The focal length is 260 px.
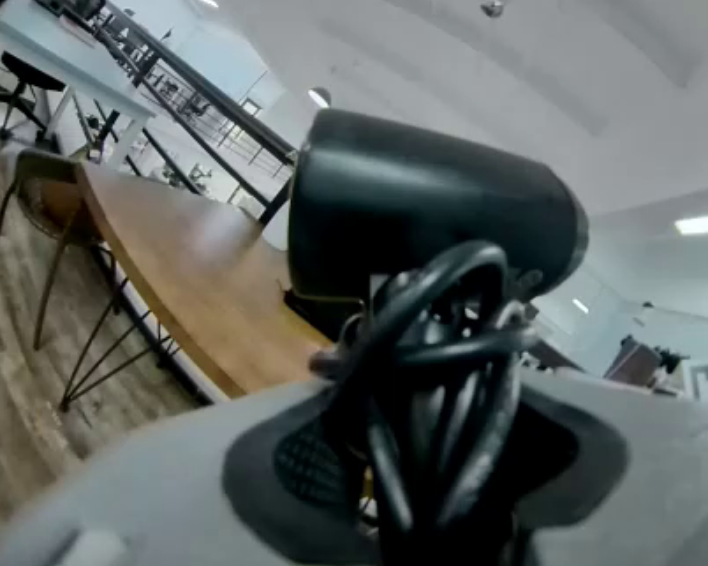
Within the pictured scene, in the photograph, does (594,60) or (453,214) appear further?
(594,60)

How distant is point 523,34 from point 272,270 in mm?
3216

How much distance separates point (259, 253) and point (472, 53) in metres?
3.588

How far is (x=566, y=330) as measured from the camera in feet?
10.549

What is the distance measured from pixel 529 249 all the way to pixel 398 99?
5.402 metres

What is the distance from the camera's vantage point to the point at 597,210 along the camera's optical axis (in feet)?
5.414

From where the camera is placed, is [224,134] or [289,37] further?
[224,134]

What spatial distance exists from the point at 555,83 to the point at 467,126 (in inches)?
73.94

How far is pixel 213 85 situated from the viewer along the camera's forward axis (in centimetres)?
106.8

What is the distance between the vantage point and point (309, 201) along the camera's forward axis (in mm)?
94

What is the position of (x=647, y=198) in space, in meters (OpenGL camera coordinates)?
(1.995, 0.509, -1.077)

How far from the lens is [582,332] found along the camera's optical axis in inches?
123.10

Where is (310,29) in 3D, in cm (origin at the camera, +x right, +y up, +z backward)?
(-103.0, 443.2, -354.1)

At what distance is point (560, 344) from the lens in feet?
10.576

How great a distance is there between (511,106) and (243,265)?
12.624 feet

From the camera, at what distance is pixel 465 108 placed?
10.872 feet

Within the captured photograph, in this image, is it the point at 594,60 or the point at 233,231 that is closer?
the point at 233,231

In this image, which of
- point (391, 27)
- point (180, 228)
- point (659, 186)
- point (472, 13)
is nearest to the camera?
point (180, 228)

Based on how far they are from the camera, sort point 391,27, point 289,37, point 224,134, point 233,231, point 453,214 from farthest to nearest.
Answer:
point 224,134
point 289,37
point 391,27
point 233,231
point 453,214

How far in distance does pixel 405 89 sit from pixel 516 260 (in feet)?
16.798

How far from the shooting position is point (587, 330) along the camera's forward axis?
3.101m

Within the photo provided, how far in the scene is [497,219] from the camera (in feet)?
0.286

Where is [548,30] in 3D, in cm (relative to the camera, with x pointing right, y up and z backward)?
(173.8, 236.5, -136.5)
